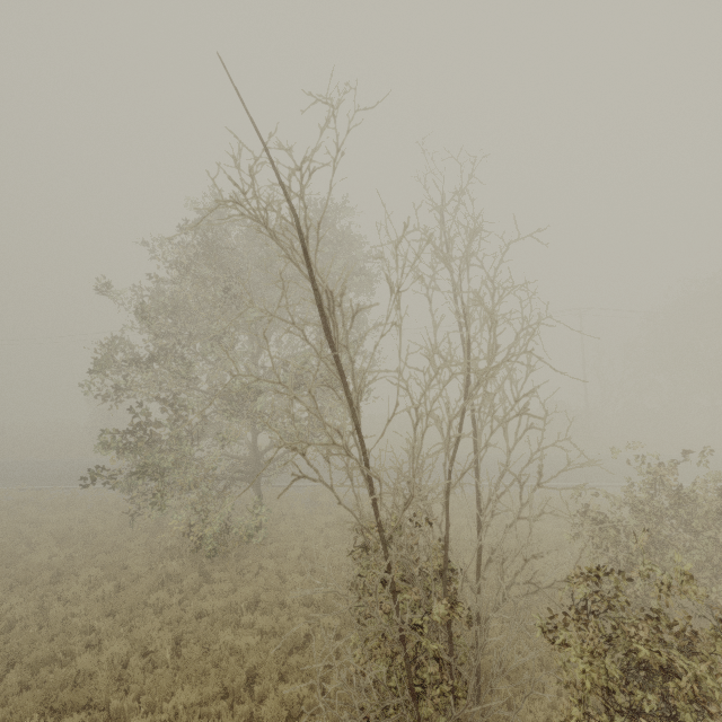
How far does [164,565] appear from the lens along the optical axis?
12.6m

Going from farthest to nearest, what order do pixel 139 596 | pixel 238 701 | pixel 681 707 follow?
1. pixel 139 596
2. pixel 238 701
3. pixel 681 707

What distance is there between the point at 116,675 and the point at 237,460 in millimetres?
9750

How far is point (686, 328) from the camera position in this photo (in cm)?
3316

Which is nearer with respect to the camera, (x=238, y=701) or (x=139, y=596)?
(x=238, y=701)

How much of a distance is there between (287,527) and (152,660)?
670cm

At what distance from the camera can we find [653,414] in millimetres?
34469

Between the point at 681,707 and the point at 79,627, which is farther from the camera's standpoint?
the point at 79,627

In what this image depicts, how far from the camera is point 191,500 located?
1245 cm

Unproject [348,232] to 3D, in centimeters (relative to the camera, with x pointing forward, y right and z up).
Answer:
(1475, -53, 523)

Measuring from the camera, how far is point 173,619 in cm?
998

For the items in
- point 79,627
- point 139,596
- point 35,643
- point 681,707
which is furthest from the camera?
point 139,596

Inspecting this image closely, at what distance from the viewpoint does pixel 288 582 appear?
11.4 m

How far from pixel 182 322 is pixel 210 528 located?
23.7ft

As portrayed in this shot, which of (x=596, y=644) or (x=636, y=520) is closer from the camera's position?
(x=596, y=644)

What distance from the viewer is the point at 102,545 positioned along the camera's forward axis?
1400 centimetres

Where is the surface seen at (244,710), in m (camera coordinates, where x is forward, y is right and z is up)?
(7.42, -2.40, -7.17)

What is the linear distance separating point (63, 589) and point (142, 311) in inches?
377

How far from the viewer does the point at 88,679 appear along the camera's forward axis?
810 cm

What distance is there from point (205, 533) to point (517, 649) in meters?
8.85

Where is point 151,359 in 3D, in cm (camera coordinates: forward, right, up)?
(1101, -638, 5)

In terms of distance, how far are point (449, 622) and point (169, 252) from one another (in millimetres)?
15058
